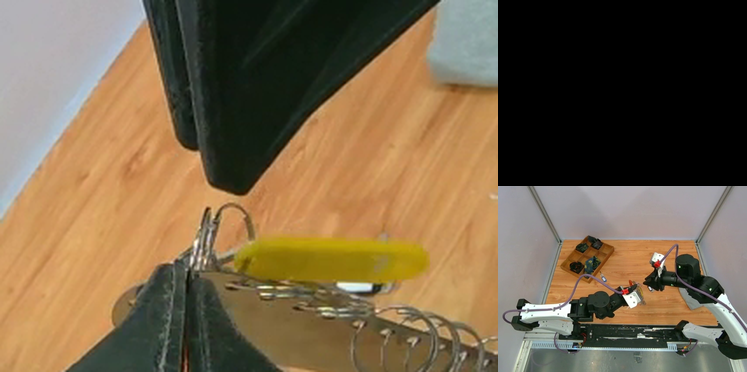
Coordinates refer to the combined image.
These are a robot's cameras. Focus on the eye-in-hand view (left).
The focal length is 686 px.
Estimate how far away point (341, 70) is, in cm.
15.5
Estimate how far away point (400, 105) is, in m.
0.604
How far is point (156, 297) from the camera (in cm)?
12.4
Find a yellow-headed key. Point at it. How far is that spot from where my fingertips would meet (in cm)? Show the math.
Where the fingertips would meet: at (185, 286), depth ~ 14.9 cm
Yellow-headed key: at (327, 257), depth ~ 16.8 cm
Ahead = object depth - fingertip depth = 16.8 - 14.9 = 1.9 cm
Right of the fingertips ~ 3.5 cm
Down from the fingertips ~ -0.5 cm
Distance = sqrt(ahead**2 + right**2 + down**2) = sqrt(1.9**2 + 3.5**2 + (-0.5)**2) = 4.0 cm
